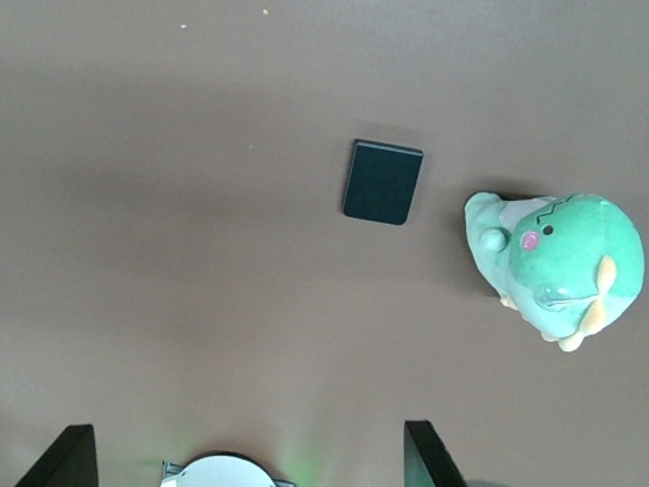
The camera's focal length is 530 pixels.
the brown table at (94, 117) vs the green dinosaur plush nearer camera = the green dinosaur plush
the black phone aperture needed = 0.08 metres
width across the green dinosaur plush = 0.16 metres
